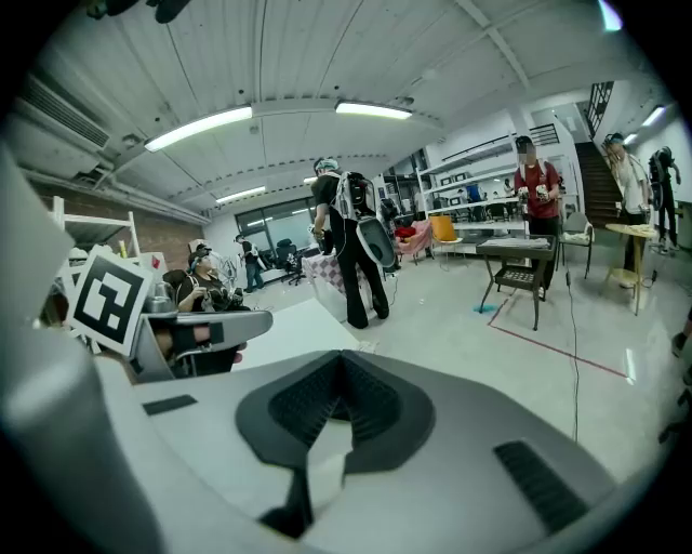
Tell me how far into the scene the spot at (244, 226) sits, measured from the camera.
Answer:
4.45 metres
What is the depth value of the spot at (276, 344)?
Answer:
0.41 metres
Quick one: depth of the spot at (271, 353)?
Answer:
0.37 metres
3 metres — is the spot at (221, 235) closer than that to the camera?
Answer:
No
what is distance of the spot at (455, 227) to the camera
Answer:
2.65 metres
